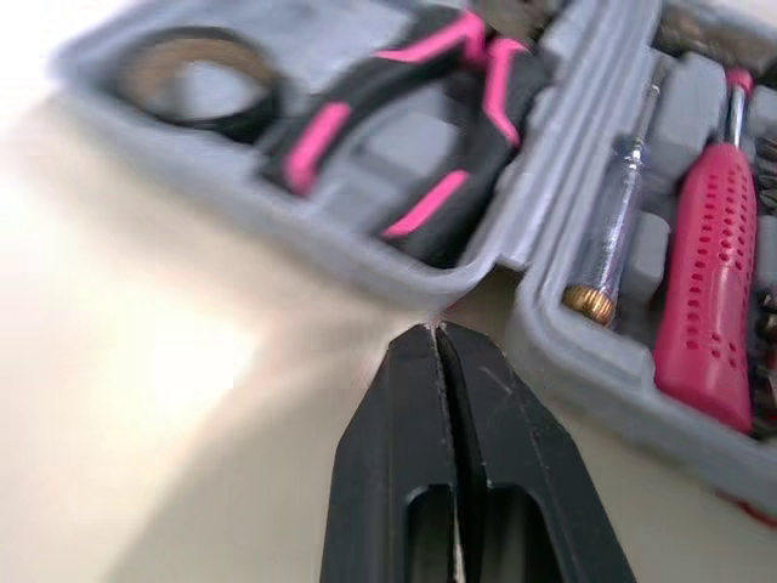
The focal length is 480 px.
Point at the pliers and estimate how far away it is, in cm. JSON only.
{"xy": [446, 39], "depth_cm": 14.5}
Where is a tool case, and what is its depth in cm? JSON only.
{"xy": [597, 54], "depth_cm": 16.5}
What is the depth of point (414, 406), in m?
0.067
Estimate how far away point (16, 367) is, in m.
0.100
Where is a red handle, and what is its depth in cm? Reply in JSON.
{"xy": [699, 352], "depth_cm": 10.8}
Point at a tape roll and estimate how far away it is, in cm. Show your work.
Location: (158, 60)
Edges: (124, 57), (280, 98)
Span in the image = √((280 - 124)² + (98 - 57)²) = 161 px
Physical span ≈ 4.3 cm
Depth = focal length · physical span / span in the image = 480 · 4.3 / 161 = 12.8 cm
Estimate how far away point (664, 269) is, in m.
0.130
